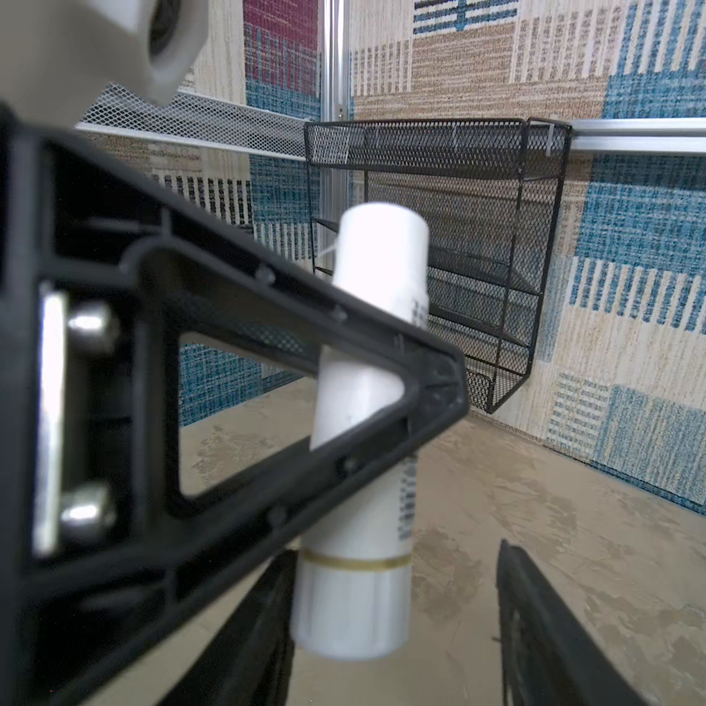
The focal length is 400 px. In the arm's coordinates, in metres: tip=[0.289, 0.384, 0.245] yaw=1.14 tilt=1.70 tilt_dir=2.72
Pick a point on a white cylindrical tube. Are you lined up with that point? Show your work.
White cylindrical tube: at (350, 616)
Spot straight below the gripper: (396, 575)
Error right in the image ≈ -0.009 m
Error up in the image ≈ -0.016 m
Image right, in the arm's axes = (cos(yaw), sin(yaw)) = (cos(1.14), sin(1.14)) = (0.418, 0.909)
Image up, in the arm's axes = (-sin(yaw), cos(yaw)) = (-0.909, 0.418)
Move = error right × image right + error up × image up = -0.009 × (0.418, 0.909) + (-0.016) × (-0.909, 0.418) = (0.011, -0.015) m
Target = tip + move = (0.289, 0.384) + (0.011, -0.015) = (0.300, 0.369) m
Length of the move = √(0.011² + (-0.015)²) = 0.019 m
Lined up (within 0.02 m)? 0.019 < 0.02, so yes
